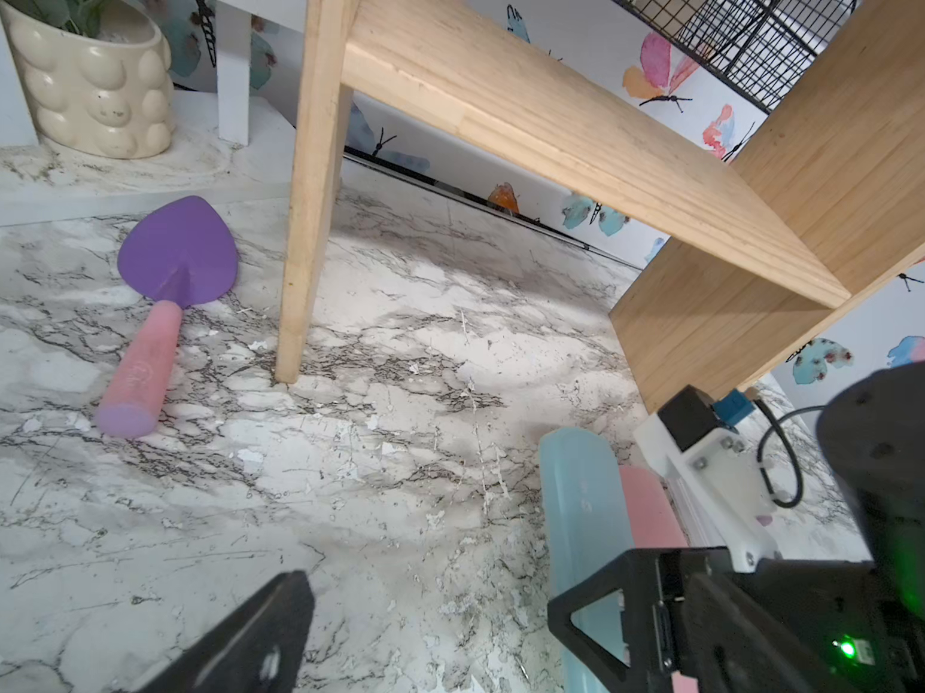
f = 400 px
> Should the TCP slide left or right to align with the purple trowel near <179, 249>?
left
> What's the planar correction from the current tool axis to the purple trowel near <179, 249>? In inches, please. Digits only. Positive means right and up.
[-9.7, 0.9]
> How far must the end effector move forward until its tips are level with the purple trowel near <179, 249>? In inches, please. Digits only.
9.9
